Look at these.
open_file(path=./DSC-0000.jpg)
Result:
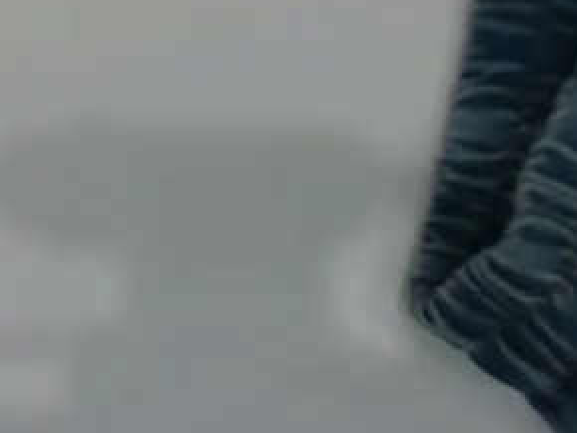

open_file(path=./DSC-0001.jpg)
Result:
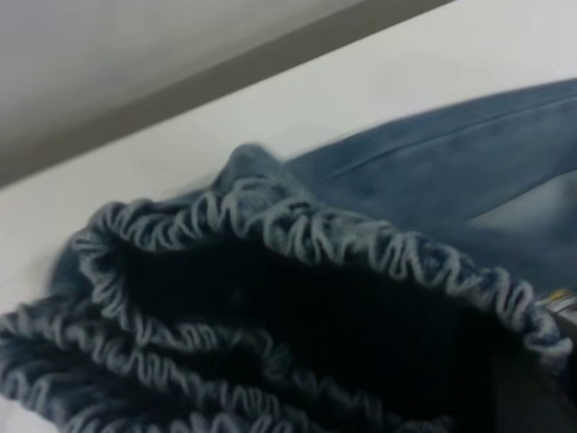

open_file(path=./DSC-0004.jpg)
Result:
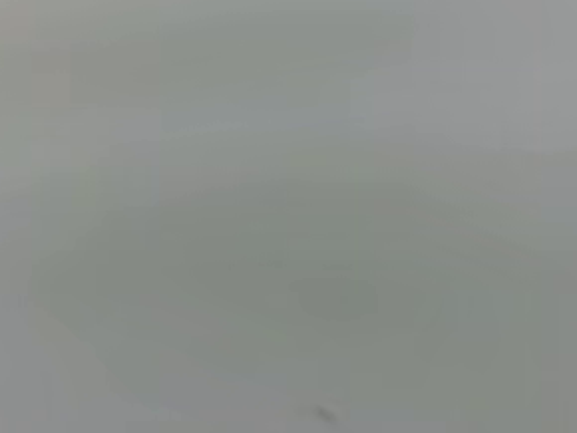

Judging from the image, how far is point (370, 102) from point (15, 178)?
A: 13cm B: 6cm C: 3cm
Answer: A
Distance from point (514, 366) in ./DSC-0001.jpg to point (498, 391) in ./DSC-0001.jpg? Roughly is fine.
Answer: 1cm
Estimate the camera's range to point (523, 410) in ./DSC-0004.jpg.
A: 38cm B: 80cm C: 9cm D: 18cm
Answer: A
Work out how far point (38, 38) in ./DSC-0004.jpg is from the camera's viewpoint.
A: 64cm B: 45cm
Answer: B
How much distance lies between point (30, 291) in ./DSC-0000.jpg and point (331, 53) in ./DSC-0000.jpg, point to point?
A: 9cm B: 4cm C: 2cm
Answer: A
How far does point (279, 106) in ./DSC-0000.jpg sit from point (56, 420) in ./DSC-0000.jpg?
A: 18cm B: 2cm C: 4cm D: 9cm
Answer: D
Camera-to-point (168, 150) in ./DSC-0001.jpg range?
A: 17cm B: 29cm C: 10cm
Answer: B
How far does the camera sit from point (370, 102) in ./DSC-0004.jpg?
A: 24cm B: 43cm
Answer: B
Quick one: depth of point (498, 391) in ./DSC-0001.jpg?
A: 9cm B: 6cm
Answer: A
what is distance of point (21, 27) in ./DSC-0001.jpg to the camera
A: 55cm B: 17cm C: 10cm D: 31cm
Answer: D
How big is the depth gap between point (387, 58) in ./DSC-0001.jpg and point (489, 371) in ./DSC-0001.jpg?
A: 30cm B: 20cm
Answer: B
